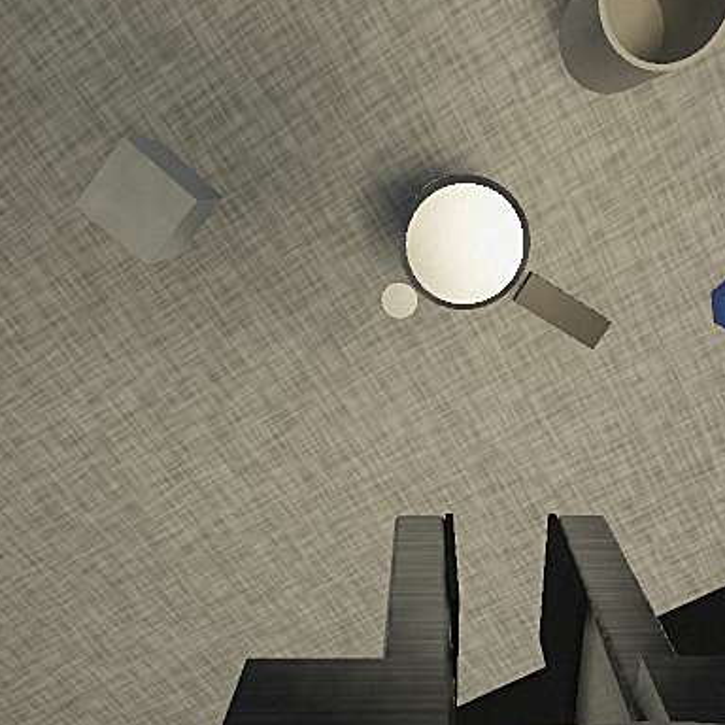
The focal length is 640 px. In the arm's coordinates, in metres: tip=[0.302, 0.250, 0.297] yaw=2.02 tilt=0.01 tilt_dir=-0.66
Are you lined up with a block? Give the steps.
Block: at (561, 310)
Where the gripper would land: (450, 284)
Error right in the picture: about 0.080 m
Error up in the picture: about -0.035 m
Picture right, in the arm's axes = (cos(yaw), sin(yaw)) = (cos(2.02), sin(2.02)) = (-0.434, 0.901)
Picture up, in the arm's axes = (-sin(yaw), cos(yaw)) = (-0.901, -0.434)
Move = error right * picture right + error up * picture up = 0.080 * (-0.434, 0.901) + (-0.035) * (-0.901, -0.434) = (-0.003, 0.087) m
Goal = tip + move = (0.302, 0.250) + (-0.003, 0.087) = (0.299, 0.337) m
Length of the move = sqrt((-0.003)^2 + 0.087^2) = 0.087 m
Lined up (within 0.02 m)? 0.087 >= 0.02, so no
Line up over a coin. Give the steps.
Coin: at (399, 301)
Where the gripper would land: (450, 284)
Error right in the picture: about -0.032 m
Error up in the picture: about -0.031 m
Picture right, in the arm's axes = (cos(yaw), sin(yaw)) = (cos(2.02), sin(2.02)) = (-0.434, 0.901)
Picture up, in the arm's axes = (-sin(yaw), cos(yaw)) = (-0.901, -0.434)
Move = error right * picture right + error up * picture up = -0.032 * (-0.434, 0.901) + (-0.031) * (-0.901, -0.434) = (0.042, -0.015) m
Goal = tip + move = (0.302, 0.250) + (0.042, -0.015) = (0.344, 0.235) m
Length of the move = sqrt(0.042^2 + (-0.015)^2) = 0.045 m
Lined up before moving (within 0.02 m)? 0.045 >= 0.02, so no
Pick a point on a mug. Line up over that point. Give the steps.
Mug: at (646, 17)
Where the gripper would land: (450, 284)
Error right in the picture: about 0.120 m
Error up in the picture: about 0.141 m
Picture right, in the arm's axes = (cos(yaw), sin(yaw)) = (cos(2.02), sin(2.02)) = (-0.434, 0.901)
Picture up, in the arm's axes = (-sin(yaw), cos(yaw)) = (-0.901, -0.434)
Move = error right * picture right + error up * picture up = 0.120 * (-0.434, 0.901) + 0.141 * (-0.901, -0.434) = (-0.179, 0.047) m
Goal = tip + move = (0.302, 0.250) + (-0.179, 0.047) = (0.123, 0.297) m
Length of the move = sqrt((-0.179)^2 + 0.047^2) = 0.185 m
Lined up before moving (within 0.02 m)? 0.185 >= 0.02, so no
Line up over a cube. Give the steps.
Cube: at (148, 199)
Where the gripper would land: (450, 284)
Error right in the picture: about -0.175 m
Error up in the picture: about 0.037 m
Picture right, in the arm's axes = (cos(yaw), sin(yaw)) = (cos(2.02), sin(2.02)) = (-0.434, 0.901)
Picture up, in the arm's axes = (-sin(yaw), cos(yaw)) = (-0.901, -0.434)
Move = error right * picture right + error up * picture up = -0.175 * (-0.434, 0.901) + 0.037 * (-0.901, -0.434) = (0.043, -0.174) m
Goal = tip + move = (0.302, 0.250) + (0.043, -0.174) = (0.345, 0.076) m
Length of the move = sqrt(0.043^2 + (-0.174)^2) = 0.179 m
Lined up before moving (within 0.02 m)? 0.179 >= 0.02, so no
